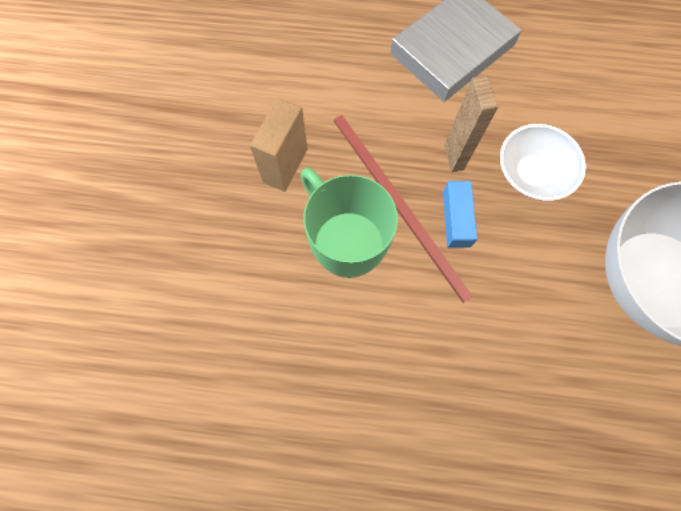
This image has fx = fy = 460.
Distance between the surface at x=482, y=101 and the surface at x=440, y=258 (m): 0.155
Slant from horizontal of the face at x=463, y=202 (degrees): 0
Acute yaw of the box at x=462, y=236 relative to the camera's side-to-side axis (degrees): 90
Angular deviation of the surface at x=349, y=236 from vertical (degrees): 90
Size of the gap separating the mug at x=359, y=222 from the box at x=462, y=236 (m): 0.062
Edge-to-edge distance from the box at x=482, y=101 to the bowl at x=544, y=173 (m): 0.032
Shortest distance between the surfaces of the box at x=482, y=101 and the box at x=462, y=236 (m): 0.023
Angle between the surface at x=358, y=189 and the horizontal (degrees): 88
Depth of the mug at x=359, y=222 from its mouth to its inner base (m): 0.075
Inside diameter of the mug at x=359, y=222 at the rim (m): 0.080
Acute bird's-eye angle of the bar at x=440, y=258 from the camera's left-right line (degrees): 58
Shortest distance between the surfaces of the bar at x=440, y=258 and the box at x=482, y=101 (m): 0.065
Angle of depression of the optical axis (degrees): 73
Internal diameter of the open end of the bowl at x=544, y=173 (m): 0.082
